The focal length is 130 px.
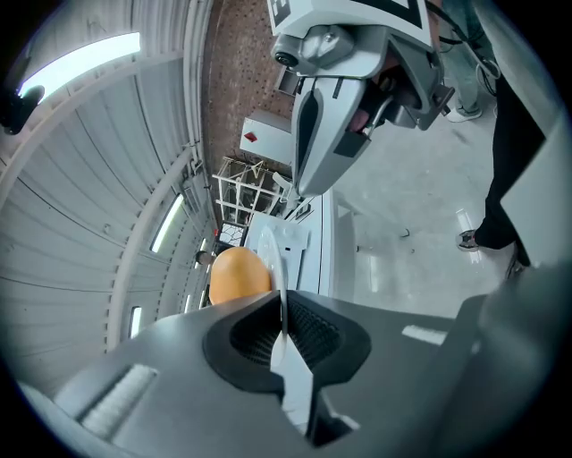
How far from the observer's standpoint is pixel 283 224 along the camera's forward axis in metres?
0.53

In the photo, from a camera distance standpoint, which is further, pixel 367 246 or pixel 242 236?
pixel 367 246

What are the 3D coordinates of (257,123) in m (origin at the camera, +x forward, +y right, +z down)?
(1.506, -0.355, -1.381)

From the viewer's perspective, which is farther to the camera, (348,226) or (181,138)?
(181,138)

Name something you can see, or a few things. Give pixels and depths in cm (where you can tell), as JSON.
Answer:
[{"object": "plate", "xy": [271, 250]}, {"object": "bun", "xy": [239, 276], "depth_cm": 13.1}]

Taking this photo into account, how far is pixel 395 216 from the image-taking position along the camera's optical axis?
88.6cm

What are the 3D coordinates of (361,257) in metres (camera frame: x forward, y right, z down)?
(1.124, 0.703, 0.266)

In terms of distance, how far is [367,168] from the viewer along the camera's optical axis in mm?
1258

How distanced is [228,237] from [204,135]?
9.197 feet

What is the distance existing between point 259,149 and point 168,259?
11.420 feet

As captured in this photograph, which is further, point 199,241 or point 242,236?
point 199,241

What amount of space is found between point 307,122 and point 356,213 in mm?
647

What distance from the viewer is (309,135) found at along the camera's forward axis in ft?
0.37

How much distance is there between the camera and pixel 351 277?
504 mm

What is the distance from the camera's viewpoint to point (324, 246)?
458 mm

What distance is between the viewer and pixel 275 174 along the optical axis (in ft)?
7.79

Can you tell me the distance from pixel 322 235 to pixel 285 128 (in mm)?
1791

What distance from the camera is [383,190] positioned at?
1.03 meters
